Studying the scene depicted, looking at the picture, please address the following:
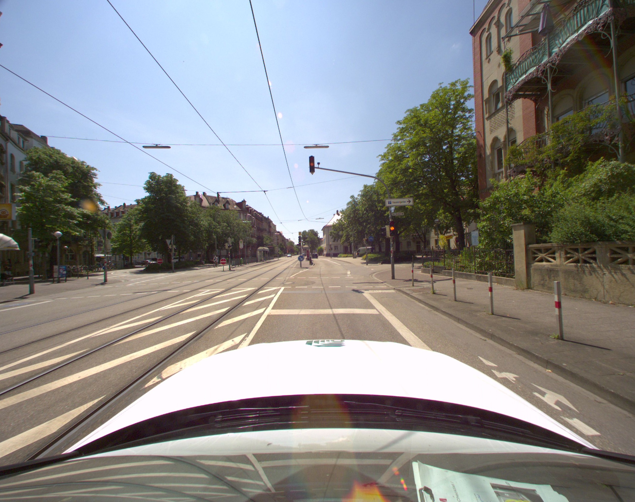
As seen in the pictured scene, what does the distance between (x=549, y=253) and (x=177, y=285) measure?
16.6 metres

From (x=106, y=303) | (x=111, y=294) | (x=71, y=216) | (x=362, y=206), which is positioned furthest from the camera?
(x=362, y=206)

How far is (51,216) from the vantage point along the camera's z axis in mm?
20414

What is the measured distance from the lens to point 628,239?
5098 millimetres

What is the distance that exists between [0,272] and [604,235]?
28380 mm

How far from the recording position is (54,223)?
20.1 metres

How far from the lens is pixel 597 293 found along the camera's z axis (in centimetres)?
561

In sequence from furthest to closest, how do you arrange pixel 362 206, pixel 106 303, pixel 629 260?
pixel 362 206 → pixel 106 303 → pixel 629 260

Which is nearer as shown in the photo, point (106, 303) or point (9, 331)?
point (9, 331)

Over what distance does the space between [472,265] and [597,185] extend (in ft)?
15.4

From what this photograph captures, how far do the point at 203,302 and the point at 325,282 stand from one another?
609 cm

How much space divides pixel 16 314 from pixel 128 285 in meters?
8.63

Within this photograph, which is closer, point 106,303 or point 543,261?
point 543,261

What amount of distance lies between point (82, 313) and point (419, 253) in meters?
63.8

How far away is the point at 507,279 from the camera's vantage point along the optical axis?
8.14 m

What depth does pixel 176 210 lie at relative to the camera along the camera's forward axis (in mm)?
33863

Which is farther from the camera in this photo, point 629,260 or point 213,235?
point 213,235

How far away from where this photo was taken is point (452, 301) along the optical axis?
6.60 m

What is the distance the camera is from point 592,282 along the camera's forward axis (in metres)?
5.71

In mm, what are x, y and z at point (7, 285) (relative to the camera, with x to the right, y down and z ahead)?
(-21247, 2377, 16049)

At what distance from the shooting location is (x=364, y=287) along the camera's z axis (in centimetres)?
1055

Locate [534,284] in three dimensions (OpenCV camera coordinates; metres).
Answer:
(6.43, 1.03, 7.19)

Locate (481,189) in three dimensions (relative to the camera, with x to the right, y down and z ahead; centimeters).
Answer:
(1131, -422, 1681)
